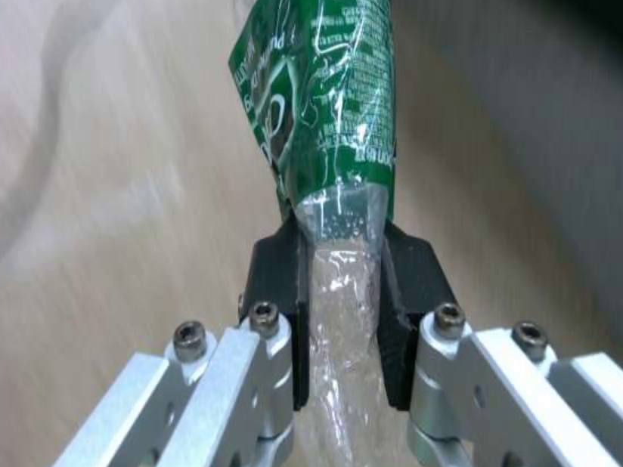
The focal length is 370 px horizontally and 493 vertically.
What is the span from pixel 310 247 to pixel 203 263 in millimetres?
332

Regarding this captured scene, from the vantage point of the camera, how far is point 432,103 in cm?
56.7

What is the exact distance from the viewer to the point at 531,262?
42.0cm

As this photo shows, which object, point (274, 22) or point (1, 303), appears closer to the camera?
point (274, 22)

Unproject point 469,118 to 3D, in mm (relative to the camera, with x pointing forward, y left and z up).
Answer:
(550, -233, 127)

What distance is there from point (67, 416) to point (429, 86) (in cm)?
57.0

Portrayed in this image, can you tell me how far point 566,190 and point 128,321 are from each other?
0.501 m

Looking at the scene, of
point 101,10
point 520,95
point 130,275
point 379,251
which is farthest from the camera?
point 101,10

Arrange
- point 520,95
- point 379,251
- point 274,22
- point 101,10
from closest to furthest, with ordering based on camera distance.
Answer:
1. point 379,251
2. point 274,22
3. point 520,95
4. point 101,10

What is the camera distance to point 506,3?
1.585 feet

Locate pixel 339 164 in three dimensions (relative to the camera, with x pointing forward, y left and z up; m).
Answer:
(0.114, -0.008, 0.016)

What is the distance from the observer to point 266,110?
0.450 ft

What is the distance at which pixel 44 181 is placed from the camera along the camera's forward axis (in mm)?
482

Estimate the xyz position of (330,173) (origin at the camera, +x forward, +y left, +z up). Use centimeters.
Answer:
(11.3, -0.6, 1.4)

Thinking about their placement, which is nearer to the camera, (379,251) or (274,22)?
(379,251)

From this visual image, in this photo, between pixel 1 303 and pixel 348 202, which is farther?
pixel 1 303

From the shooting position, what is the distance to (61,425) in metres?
0.330

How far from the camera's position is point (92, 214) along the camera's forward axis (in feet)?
1.494

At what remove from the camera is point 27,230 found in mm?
441

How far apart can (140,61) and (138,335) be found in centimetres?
40.5

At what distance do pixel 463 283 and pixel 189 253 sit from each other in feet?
1.013

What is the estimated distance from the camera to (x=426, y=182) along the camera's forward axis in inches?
19.00

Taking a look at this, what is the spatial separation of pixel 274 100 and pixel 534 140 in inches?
17.94
